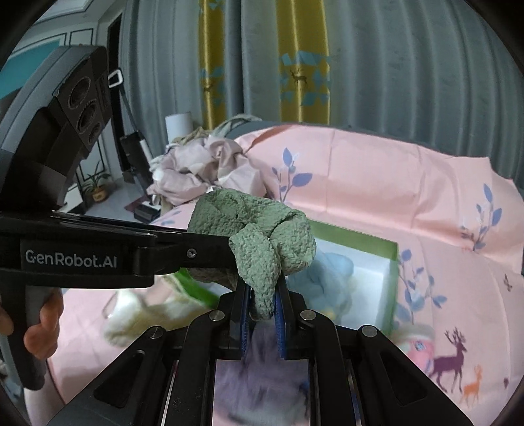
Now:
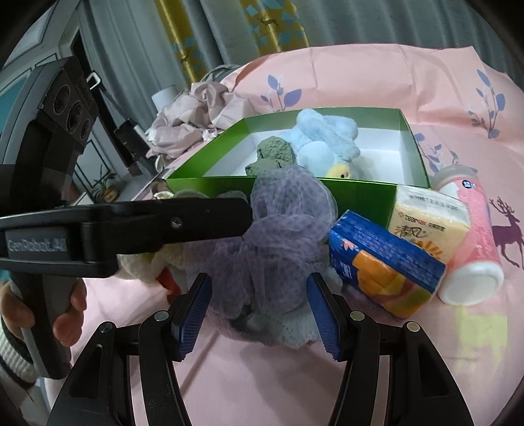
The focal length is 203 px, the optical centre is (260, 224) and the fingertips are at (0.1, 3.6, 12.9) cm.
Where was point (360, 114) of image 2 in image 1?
[360, 239]
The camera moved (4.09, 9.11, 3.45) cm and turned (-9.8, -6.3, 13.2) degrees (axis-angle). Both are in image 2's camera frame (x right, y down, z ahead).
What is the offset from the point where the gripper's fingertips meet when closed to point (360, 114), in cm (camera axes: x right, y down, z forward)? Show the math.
Match in image 1: (360, 239)
Lens distortion: too large to triangulate
Depth ≈ 23.1 cm
Right of the camera ≈ 14.2 cm
Down from the camera ≈ -15.5 cm
Offset = (right, down, depth) − fingertips = (14.2, -15.5, 23.1) − (0.1, 3.6, 12.9) = (14.1, -19.1, 10.2) cm
Between the fingers? no
